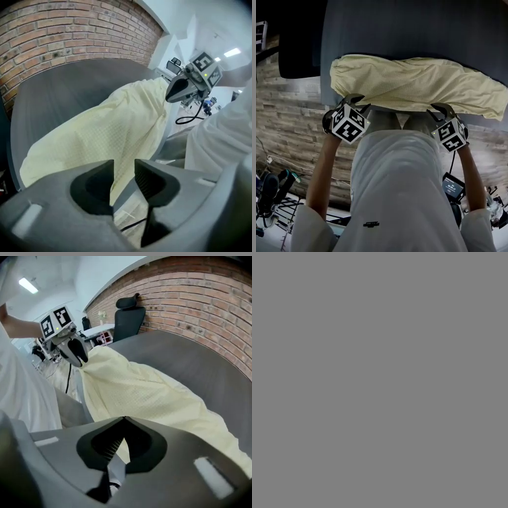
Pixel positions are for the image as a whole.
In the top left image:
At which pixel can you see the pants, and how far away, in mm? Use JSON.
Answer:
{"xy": [110, 128], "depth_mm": 192}

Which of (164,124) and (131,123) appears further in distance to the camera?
(164,124)

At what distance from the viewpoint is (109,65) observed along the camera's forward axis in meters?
0.48

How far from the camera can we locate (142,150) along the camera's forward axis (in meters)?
0.19

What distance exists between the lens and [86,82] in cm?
28.6

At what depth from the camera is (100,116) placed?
0.644ft

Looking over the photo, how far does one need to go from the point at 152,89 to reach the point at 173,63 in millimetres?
2623

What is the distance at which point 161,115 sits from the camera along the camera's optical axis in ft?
0.96

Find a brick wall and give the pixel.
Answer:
(66, 34)

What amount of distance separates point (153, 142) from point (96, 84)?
0.33 metres

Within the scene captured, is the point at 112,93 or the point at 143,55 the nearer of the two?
the point at 112,93

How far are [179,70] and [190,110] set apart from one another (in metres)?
1.57

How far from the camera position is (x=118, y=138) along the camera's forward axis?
0.610 ft

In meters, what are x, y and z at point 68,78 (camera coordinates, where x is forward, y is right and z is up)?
(0.274, -0.289, 0.236)

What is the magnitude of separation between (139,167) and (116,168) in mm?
75

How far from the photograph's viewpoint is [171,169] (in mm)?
66

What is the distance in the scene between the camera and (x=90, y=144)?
15.7 centimetres

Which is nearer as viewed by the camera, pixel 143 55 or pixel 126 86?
pixel 126 86

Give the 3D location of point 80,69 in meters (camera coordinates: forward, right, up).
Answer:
(0.350, -0.285, 0.355)
